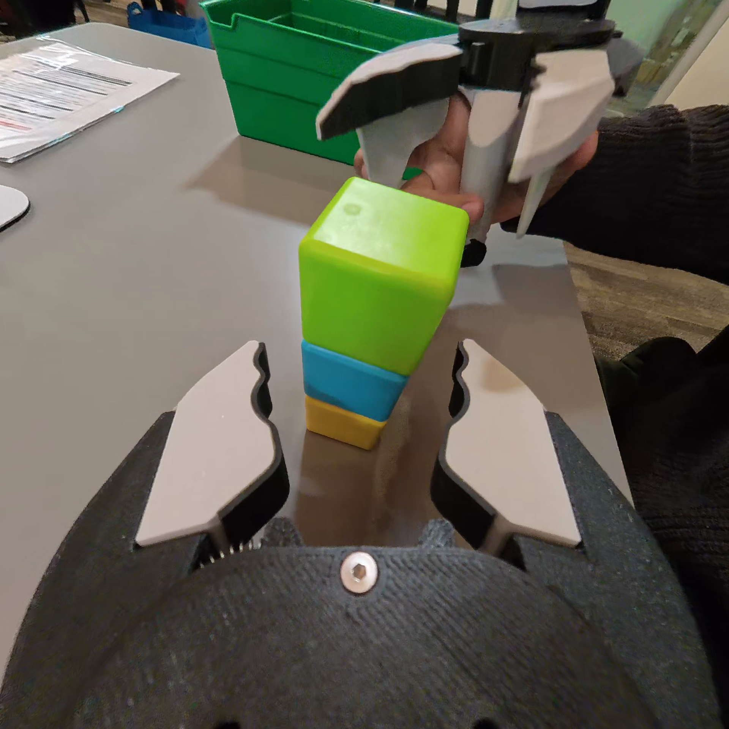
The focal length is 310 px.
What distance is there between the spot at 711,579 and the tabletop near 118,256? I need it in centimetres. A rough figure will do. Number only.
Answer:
43
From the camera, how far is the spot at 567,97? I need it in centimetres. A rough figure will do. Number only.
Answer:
10
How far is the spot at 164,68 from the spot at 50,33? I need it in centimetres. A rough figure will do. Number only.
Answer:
19
